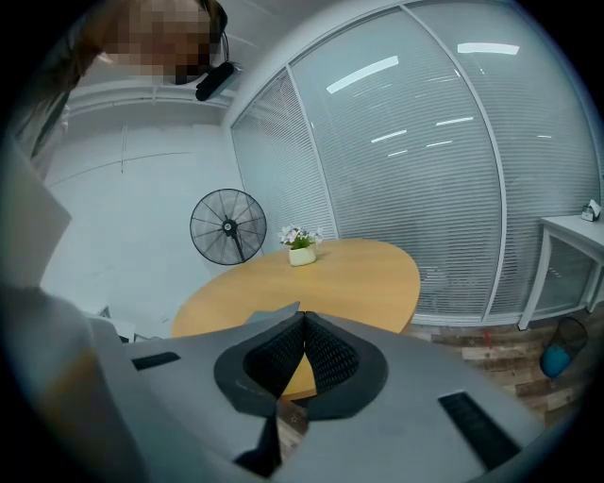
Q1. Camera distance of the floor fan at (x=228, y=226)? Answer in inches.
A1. Somewhere near 52.6 inches.

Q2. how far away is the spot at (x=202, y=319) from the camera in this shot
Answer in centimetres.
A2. Roughly 35.6 centimetres.

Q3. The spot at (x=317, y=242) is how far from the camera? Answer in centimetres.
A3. Depth: 61.9 centimetres.

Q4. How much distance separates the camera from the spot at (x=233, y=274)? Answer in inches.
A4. That's 29.6 inches.

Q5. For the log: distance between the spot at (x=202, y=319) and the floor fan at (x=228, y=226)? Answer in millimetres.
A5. I get 1149 millimetres.

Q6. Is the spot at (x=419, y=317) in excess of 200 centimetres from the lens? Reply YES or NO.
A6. NO

